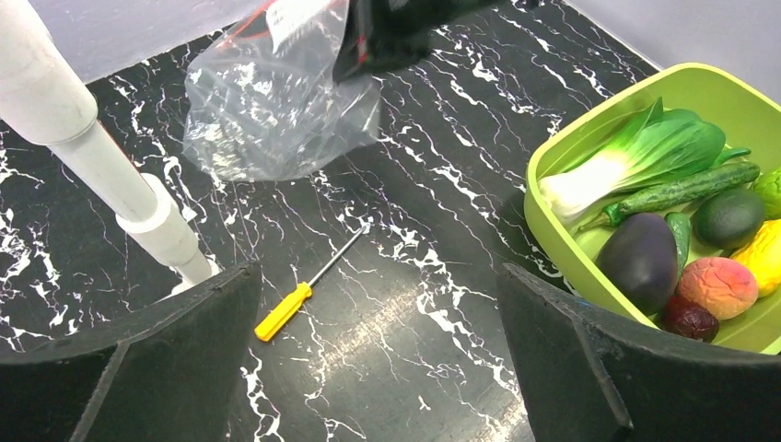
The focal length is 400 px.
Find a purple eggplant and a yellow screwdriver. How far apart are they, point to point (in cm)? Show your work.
Purple eggplant: pixel (638, 257), depth ≈ 38.3 cm
Yellow screwdriver: pixel (283, 312), depth ≈ 39.8 cm
Offset in the image plane ≈ 35.3 cm
Depth offset = 39.8 − 38.3 = 1.5 cm
Total distance = √(offset in the image plane² + depth offset²) = √(35.3² + 1.5²) = 35.3 cm
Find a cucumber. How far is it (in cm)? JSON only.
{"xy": [706, 183], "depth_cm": 45.5}
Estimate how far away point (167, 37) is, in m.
0.549
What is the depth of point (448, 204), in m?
0.478
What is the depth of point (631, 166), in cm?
44.4
